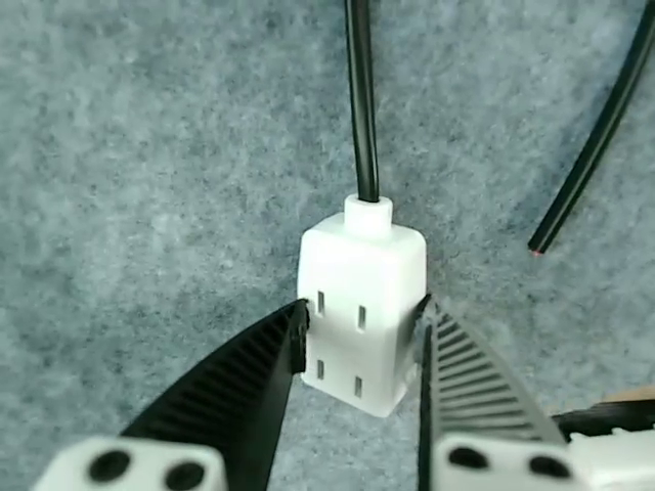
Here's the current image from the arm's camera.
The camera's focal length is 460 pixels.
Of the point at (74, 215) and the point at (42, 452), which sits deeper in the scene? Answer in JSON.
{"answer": "point at (42, 452)"}
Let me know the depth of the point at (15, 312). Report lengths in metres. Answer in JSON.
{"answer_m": 0.105}
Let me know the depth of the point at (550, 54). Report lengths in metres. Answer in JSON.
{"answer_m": 0.086}
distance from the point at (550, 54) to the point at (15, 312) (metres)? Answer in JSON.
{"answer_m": 0.124}
